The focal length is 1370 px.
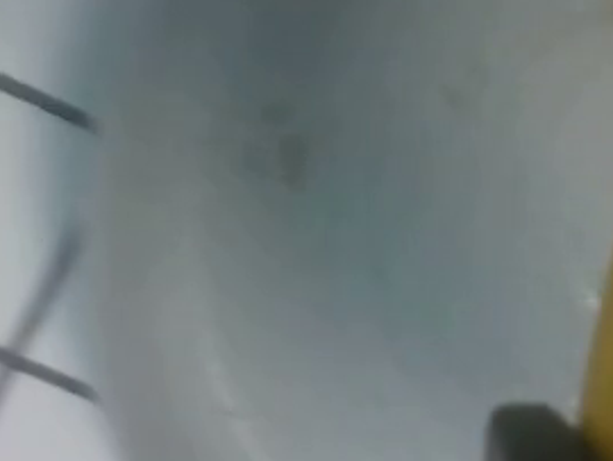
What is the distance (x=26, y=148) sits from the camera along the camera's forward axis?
0.688 feet

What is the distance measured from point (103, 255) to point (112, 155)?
0.02 meters

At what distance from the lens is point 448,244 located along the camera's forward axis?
21.2 cm

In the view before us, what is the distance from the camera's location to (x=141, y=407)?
218 mm

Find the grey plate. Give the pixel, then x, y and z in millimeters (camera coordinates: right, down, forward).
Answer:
(389, 139), at (12, -14, 208)

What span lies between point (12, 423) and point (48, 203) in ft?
0.12

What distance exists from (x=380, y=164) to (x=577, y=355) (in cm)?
4.3

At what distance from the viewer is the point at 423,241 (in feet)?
0.69

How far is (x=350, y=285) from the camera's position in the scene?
213 mm

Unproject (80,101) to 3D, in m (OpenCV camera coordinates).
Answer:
(-0.034, -0.020, 0.208)

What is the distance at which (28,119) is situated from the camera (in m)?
0.21

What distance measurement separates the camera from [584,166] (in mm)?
210

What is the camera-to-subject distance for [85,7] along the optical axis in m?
0.21

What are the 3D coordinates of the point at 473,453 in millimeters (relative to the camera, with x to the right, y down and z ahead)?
(26, 35, 219)
